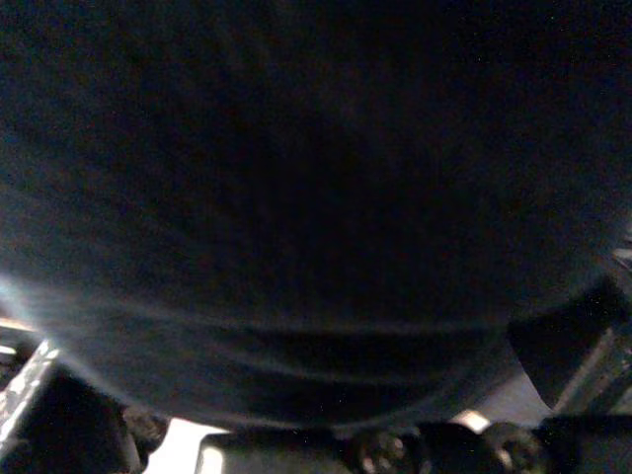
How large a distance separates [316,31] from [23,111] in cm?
4.8

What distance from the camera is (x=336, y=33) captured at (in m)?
0.061

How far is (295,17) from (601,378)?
0.078 metres

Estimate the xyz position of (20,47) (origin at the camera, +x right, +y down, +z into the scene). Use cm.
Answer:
(-4.3, -2.7, 5.8)

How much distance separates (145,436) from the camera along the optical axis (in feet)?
0.233

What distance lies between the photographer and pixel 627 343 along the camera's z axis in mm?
67

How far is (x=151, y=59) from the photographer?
0.062 meters

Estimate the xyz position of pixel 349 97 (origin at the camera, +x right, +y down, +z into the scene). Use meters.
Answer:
(0.005, -0.022, 0.065)

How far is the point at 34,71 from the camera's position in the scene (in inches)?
2.39

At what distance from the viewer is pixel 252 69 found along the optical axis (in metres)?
0.063

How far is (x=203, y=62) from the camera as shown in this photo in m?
0.063

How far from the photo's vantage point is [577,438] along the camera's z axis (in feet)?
0.231

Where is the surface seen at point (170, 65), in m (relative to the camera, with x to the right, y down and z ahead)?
(-0.023, -0.026, 0.063)

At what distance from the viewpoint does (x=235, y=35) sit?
61 mm
